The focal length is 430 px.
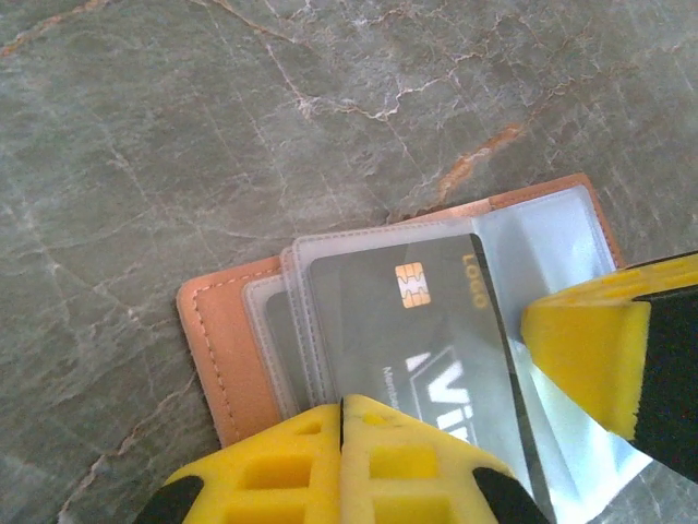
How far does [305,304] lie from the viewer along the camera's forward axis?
0.332ft

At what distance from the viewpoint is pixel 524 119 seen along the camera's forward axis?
16.5 centimetres

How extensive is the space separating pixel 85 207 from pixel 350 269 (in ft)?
0.20

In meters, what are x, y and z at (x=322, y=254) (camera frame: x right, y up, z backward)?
(-0.005, 0.002, -0.105)

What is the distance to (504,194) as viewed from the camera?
0.15m

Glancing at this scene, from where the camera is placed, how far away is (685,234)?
0.674 feet

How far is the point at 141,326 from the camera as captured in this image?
0.09 m

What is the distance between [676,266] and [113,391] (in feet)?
0.47

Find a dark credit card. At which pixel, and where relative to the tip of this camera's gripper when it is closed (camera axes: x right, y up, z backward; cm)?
[436,328], offset (2.3, 1.8, -1.9)

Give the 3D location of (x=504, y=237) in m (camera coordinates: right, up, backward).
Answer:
(0.052, 0.008, -0.139)

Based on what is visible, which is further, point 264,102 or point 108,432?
point 264,102

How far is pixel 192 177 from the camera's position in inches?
3.99

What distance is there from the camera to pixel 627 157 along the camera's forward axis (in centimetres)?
19.5

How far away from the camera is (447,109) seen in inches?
5.75

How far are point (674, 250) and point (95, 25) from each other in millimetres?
238

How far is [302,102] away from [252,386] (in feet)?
0.25

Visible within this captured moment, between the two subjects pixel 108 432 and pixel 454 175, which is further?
pixel 454 175

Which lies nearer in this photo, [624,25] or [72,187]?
[72,187]
